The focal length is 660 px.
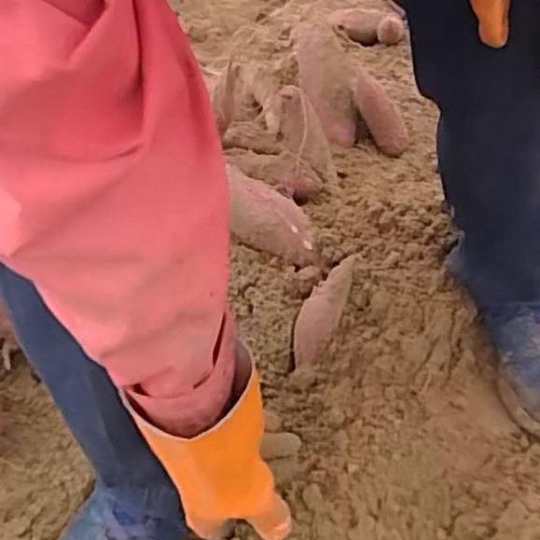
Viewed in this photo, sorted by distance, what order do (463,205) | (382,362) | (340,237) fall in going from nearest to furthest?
(463,205)
(382,362)
(340,237)

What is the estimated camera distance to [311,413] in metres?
0.685

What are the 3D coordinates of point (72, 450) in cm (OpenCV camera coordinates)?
(-18.7, 16.8, 69.8)

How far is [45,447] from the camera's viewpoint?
70.5 centimetres

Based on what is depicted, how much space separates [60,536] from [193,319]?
35.6cm

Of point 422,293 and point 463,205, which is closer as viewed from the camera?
point 463,205

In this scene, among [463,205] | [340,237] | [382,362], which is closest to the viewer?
[463,205]

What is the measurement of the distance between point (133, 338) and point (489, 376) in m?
0.442

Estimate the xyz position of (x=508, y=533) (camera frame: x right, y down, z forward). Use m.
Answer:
(0.178, 0.191, 0.509)

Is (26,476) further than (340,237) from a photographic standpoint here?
No

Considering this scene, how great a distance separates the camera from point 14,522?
66.0cm

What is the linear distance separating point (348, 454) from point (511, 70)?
358 millimetres

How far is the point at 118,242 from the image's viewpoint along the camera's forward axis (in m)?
0.333

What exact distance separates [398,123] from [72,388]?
683 millimetres

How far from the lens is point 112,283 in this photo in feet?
1.146

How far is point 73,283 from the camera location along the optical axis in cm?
35.3

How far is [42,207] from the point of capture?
0.301 meters

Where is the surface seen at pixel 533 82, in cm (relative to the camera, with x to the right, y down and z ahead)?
(19.7, -14.0, 46.5)

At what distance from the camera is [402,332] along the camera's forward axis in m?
0.699

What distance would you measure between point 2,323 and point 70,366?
0.261 meters

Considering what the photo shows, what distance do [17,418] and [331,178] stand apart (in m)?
0.489

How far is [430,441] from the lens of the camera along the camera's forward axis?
600mm

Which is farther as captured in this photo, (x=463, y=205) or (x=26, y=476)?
(x=26, y=476)
